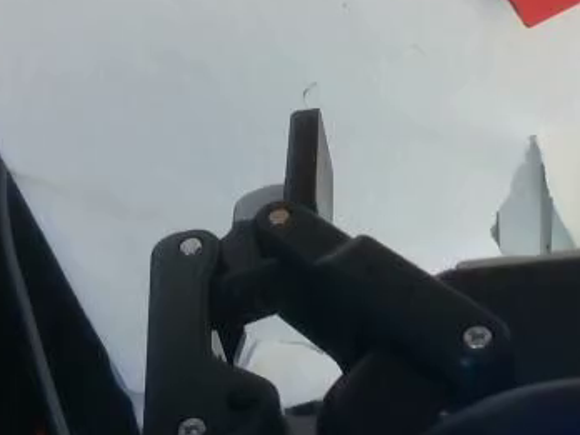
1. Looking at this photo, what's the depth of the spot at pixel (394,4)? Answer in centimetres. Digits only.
61.2
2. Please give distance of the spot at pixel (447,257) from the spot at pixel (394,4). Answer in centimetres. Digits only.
24.0
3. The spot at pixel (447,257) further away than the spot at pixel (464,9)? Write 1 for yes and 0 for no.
1
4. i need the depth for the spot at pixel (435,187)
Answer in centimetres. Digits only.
72.5
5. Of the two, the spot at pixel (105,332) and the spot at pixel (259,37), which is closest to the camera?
spot at pixel (259,37)
